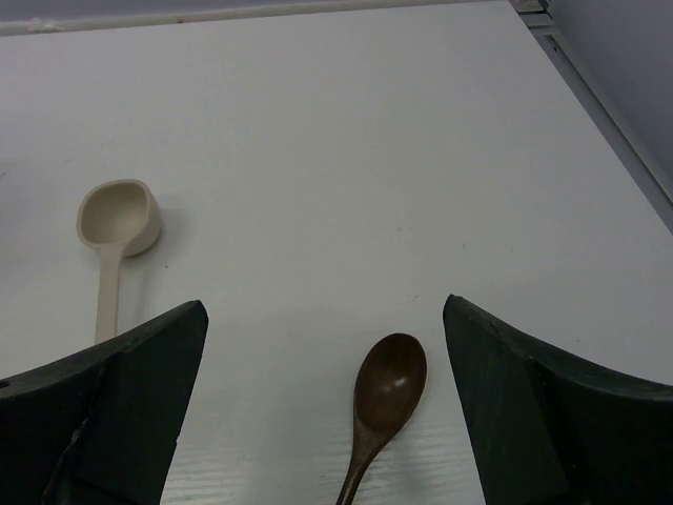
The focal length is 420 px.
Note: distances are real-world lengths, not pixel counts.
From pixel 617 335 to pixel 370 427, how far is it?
14.9 centimetres

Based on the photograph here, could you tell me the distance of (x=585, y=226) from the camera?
270 mm

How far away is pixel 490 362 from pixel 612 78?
0.390 m

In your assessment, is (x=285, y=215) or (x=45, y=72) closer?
(x=285, y=215)

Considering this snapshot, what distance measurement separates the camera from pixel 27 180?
293 mm

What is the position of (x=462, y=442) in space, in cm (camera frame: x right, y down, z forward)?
(6.0, 9.0, 19.9)

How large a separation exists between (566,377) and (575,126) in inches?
12.37

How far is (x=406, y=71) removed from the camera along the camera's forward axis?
0.365m

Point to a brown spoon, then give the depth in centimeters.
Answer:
(389,385), 20.3 centimeters

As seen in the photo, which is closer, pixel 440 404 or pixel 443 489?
pixel 443 489

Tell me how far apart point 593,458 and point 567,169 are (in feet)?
0.931

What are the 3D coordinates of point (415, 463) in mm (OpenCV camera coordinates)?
(36, 97, 194)

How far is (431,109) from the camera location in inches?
13.22

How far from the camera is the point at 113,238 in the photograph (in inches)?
10.14

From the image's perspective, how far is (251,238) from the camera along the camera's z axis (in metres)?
0.265

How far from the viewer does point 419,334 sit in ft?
0.752

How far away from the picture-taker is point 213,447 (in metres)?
0.197

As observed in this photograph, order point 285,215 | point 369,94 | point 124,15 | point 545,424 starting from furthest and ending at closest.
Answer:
point 124,15, point 369,94, point 285,215, point 545,424
